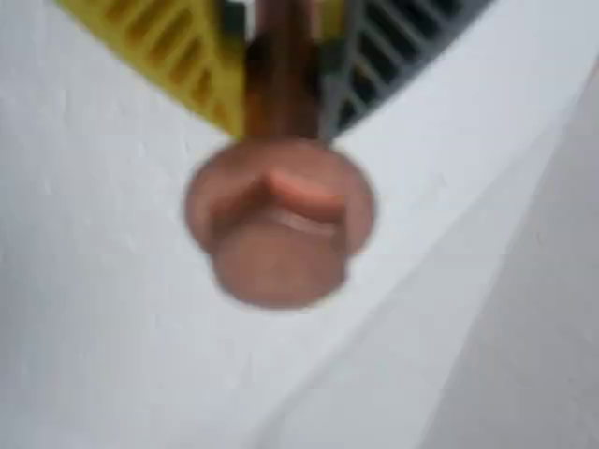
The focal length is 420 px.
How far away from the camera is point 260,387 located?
29.8 centimetres

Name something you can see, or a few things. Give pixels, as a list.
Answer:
- copper bolt (279, 220)
